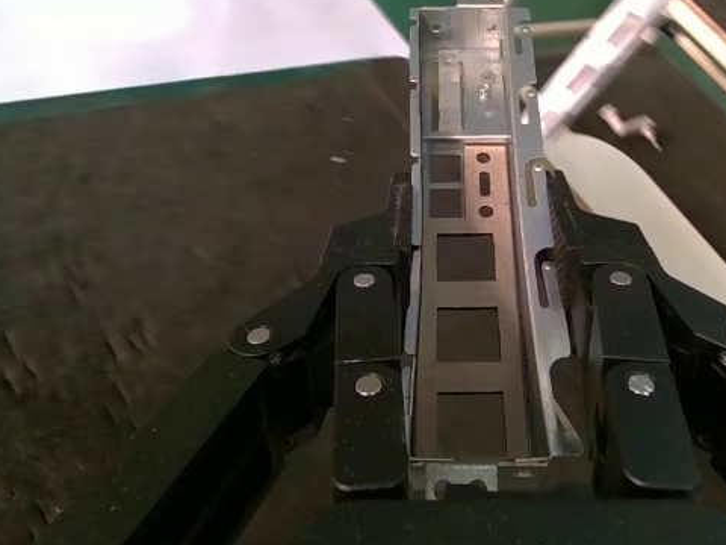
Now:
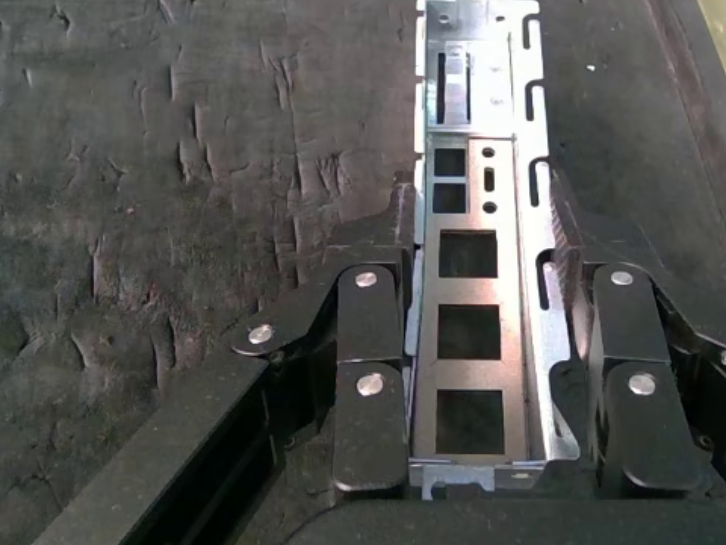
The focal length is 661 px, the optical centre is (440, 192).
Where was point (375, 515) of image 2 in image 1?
on the gripper
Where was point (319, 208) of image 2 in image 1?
[143, 366]
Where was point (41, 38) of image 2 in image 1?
out of view
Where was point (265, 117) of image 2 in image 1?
[73, 316]
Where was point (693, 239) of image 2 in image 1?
hidden
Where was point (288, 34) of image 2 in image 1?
[70, 243]
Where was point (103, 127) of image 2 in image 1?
out of view
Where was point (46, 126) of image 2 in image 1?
out of view
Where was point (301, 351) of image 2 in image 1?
on the gripper
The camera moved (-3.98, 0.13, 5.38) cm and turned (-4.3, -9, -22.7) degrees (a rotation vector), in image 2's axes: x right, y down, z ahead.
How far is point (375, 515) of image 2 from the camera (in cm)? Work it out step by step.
Same point in image 1: it moves with the camera, so can't triangulate
Depth by eye ~ 7.0 cm
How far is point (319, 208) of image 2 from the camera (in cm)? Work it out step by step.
Same point in image 1: (143, 366)
Lens distortion: small
Without the rotation = (143, 366) rotated by (4.3, 9, 22.7) degrees = (230, 207)
Shift in x = 230 - 319 = -89 px
Pixels from centre = 230 - 440 = -210 px
Depth = (focal length * move right - pixels from centre * move ahead) / shift = (661 * (-3.98) - (-210) * 5.38) / (-89) = (-2630.78 - (-1129.8)) / (-89) = -1500.98 / (-89) = 16.9 cm
